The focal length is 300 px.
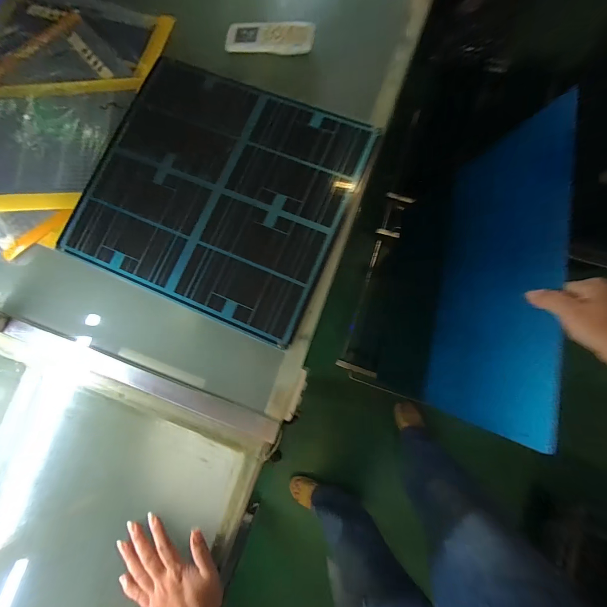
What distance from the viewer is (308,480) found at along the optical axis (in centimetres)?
112.3

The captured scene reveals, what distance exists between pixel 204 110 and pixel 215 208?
0.618 ft

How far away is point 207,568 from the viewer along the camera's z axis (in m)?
0.428

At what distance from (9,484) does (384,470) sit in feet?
3.341

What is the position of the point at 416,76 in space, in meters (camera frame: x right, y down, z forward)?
(0.409, -0.824, 1.102)

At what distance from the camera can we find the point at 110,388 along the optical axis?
1.620ft

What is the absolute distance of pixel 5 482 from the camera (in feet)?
1.758

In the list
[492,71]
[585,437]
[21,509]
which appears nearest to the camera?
[21,509]

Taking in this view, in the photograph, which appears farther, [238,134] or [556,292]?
[238,134]

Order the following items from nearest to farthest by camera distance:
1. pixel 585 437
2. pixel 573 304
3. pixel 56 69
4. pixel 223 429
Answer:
pixel 573 304, pixel 223 429, pixel 56 69, pixel 585 437

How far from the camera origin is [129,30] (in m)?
0.584

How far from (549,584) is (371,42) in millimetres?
917

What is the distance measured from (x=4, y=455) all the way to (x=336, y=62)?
0.926m

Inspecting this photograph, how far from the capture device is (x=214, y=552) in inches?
17.71

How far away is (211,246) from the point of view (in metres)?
0.514

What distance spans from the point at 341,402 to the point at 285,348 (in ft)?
2.643

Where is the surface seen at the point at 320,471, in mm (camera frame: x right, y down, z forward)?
(64, 628, 1139)

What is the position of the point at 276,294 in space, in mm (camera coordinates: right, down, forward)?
(-44, -15, 492)

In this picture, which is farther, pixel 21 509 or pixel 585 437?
pixel 585 437

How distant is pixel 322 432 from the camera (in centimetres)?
118.7

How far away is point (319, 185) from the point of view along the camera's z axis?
51.7 cm

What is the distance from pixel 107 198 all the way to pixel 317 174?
37.6 centimetres

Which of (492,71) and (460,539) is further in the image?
(492,71)
